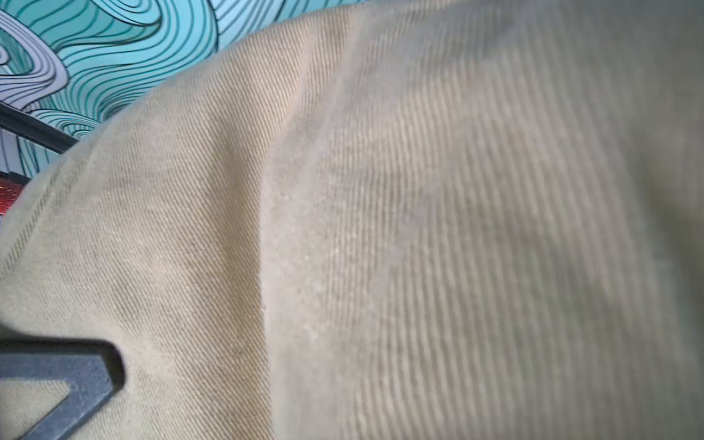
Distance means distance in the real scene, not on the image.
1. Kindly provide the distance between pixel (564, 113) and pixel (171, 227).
11.4 centimeters
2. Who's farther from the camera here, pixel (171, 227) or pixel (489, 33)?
Pixel (171, 227)
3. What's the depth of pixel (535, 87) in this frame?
6.5 centimeters
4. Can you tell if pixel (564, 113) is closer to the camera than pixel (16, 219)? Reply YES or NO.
YES
